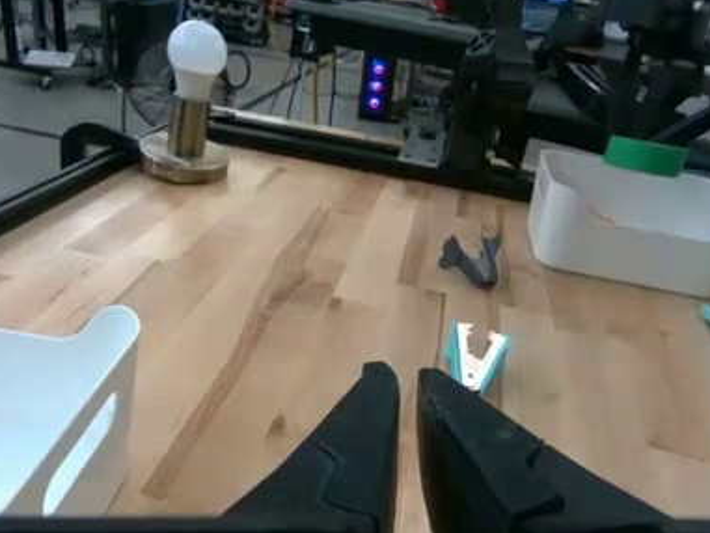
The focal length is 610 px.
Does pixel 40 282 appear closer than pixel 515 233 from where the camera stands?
Yes

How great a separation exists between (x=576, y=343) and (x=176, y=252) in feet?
1.080

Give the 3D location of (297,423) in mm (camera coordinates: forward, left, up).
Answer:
(356, 34, -94)

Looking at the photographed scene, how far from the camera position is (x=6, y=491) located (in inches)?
11.32

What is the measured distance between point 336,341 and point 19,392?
199 millimetres

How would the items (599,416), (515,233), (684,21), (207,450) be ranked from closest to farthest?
(207,450) → (599,416) → (684,21) → (515,233)

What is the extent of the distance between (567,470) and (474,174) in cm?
72.1

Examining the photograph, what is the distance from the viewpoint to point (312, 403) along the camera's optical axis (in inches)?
14.69

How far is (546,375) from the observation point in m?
0.427

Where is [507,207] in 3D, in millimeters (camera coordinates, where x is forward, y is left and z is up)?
(694, -175, 67)

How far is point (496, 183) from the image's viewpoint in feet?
2.489

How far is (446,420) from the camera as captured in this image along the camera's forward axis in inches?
3.28

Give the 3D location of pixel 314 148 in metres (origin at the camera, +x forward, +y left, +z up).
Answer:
(0.768, 0.052, 0.149)

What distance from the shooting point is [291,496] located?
0.061 m

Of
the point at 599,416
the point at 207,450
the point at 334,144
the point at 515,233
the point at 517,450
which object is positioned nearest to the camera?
the point at 517,450

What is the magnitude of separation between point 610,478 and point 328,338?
201 millimetres

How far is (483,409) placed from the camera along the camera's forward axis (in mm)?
86

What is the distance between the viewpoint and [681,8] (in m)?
0.505

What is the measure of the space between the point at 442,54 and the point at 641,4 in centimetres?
35.4

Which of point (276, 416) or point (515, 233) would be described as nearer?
point (276, 416)

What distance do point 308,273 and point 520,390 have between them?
0.634 ft

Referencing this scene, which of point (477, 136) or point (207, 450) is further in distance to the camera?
point (477, 136)

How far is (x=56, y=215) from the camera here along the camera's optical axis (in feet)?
1.741
